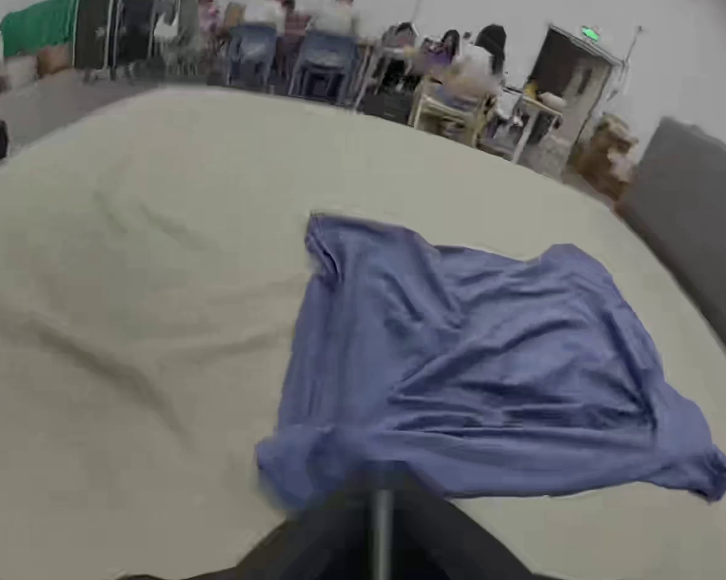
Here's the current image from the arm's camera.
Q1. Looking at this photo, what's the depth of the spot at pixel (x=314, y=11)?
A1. 94.5 inches

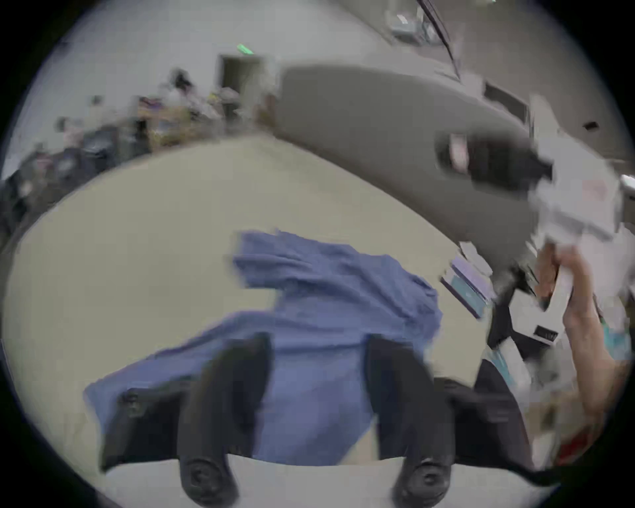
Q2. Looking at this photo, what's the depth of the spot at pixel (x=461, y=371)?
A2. 9.6 inches

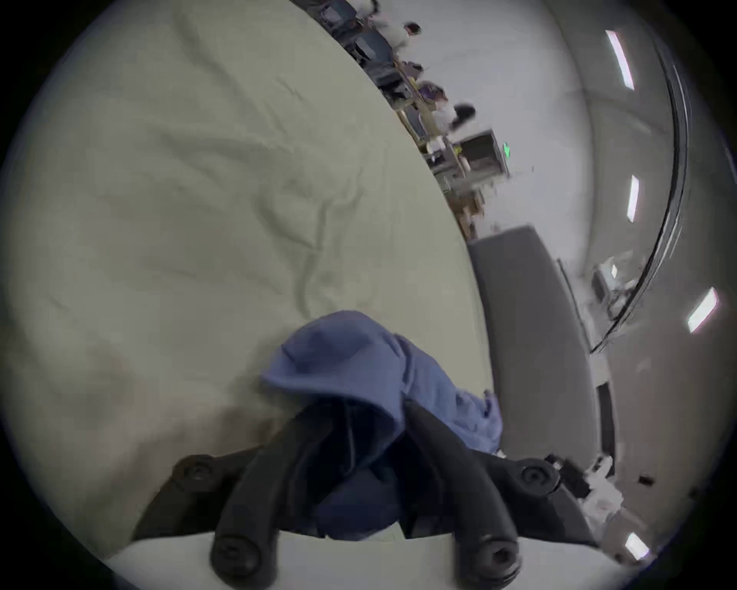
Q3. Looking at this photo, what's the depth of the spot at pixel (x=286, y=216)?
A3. 5.4 inches

